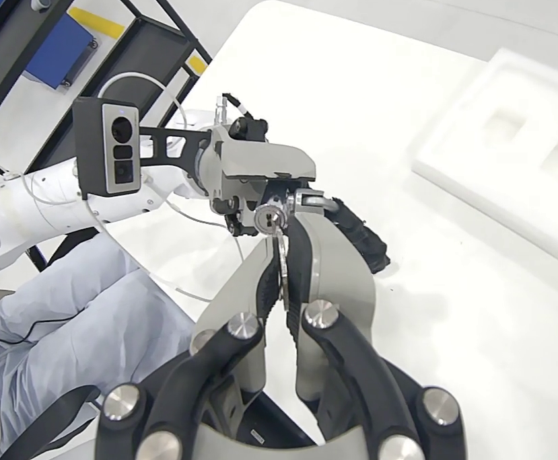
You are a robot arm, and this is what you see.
Of the round keyhole seen at x=268, y=219 and the key seen at x=282, y=257, the one in front from the camera's view is the key.
The spot at x=451, y=130 is at a depth of 17 inches.
The camera is separated from the spot at x=256, y=121 by 9 inches.
